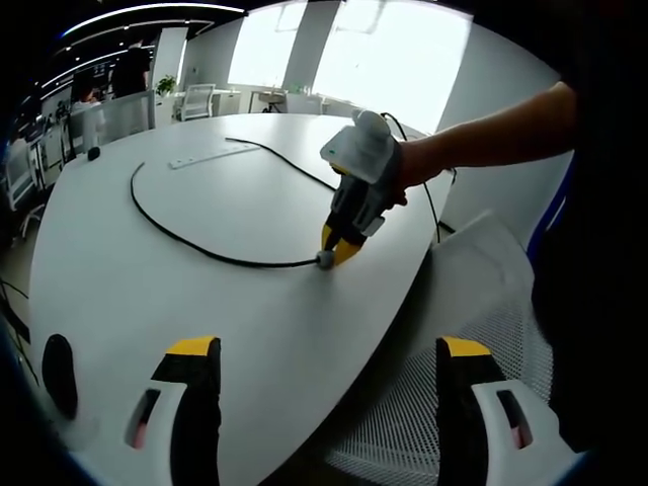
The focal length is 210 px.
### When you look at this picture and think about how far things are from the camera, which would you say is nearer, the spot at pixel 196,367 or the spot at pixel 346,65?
The spot at pixel 196,367

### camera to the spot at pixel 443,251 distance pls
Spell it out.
Thirty-eight centimetres

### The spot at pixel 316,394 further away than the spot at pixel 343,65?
No

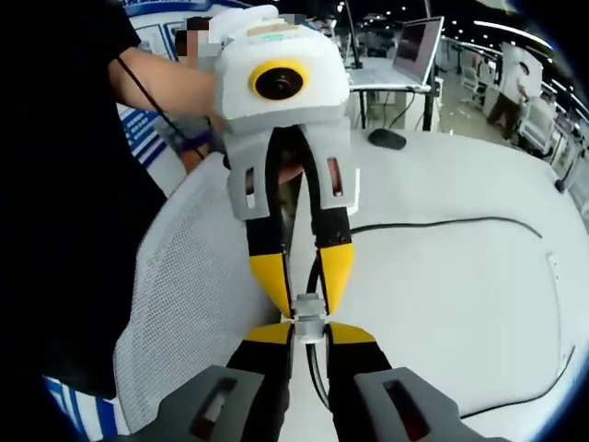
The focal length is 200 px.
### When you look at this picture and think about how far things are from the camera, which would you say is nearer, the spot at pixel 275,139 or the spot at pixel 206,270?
The spot at pixel 275,139

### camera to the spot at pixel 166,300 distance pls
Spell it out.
Seventeen centimetres

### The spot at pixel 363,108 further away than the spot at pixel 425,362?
Yes

